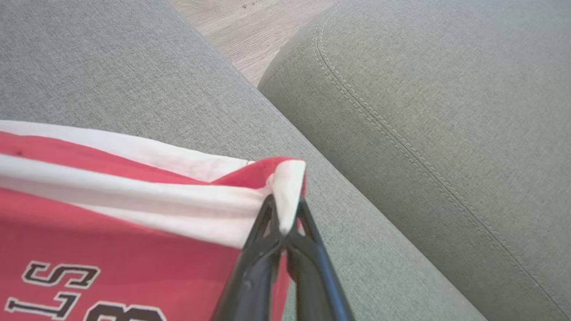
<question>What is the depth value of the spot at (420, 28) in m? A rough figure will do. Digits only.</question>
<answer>0.31</answer>
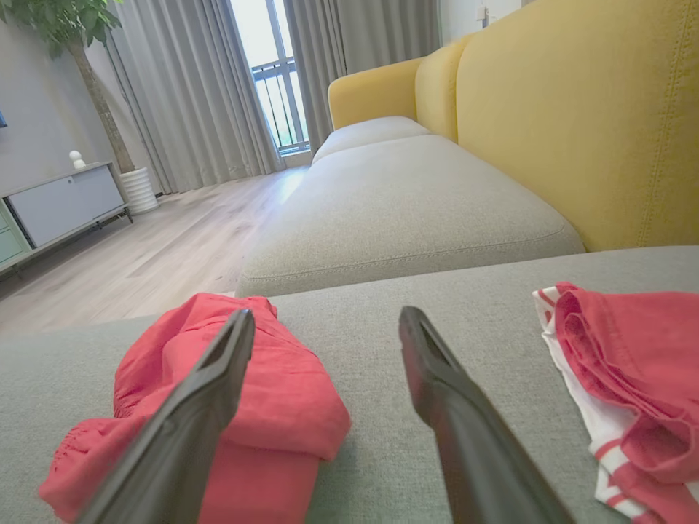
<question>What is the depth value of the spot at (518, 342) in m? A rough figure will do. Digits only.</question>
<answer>0.26</answer>
